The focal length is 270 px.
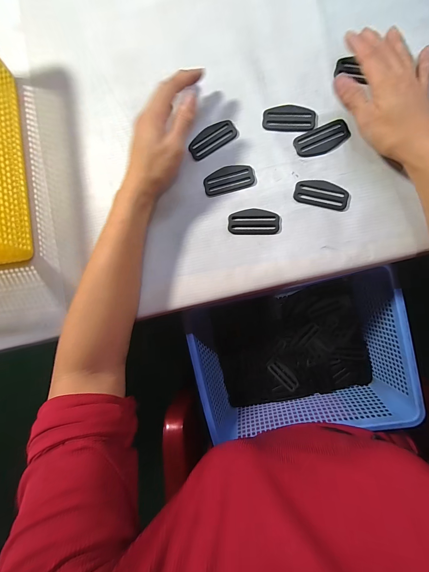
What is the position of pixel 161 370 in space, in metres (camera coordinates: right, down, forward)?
(-0.144, 0.229, 0.734)

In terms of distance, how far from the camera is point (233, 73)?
32.5 cm

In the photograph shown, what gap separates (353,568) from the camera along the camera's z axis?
0.496 feet

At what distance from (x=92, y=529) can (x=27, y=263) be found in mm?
313

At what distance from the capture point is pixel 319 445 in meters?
0.24

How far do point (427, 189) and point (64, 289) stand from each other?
421 millimetres

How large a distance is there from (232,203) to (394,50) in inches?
8.66

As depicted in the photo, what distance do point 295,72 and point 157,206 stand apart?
226mm

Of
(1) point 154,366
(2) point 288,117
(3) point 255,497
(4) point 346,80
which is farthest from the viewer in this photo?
(1) point 154,366

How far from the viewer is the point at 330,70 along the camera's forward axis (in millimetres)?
310

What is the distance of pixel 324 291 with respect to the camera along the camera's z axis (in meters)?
0.45

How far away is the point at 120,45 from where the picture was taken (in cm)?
34.7

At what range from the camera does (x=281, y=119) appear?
315 mm

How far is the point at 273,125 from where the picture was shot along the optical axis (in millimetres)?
316

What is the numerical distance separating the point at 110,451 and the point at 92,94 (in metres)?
0.41

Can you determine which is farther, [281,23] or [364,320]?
[364,320]

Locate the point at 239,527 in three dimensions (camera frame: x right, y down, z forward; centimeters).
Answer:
(1.7, 15.9, 17.8)

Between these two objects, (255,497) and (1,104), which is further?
(1,104)

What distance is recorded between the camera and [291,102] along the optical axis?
31.5cm

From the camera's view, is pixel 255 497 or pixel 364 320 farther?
pixel 364 320

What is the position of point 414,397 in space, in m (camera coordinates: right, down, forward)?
(0.275, 0.154, 0.370)

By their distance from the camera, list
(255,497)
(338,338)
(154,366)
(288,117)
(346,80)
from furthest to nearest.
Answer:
(154,366) → (338,338) → (288,117) → (346,80) → (255,497)

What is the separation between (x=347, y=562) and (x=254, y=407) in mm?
320
